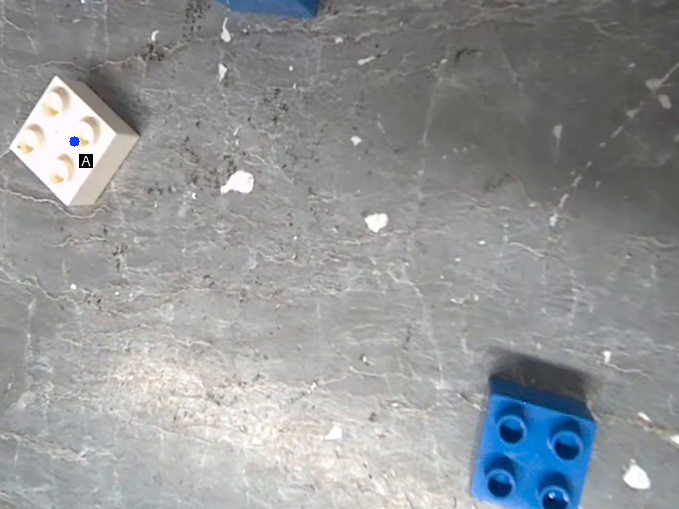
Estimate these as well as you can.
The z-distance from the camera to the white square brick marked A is 10 inches.
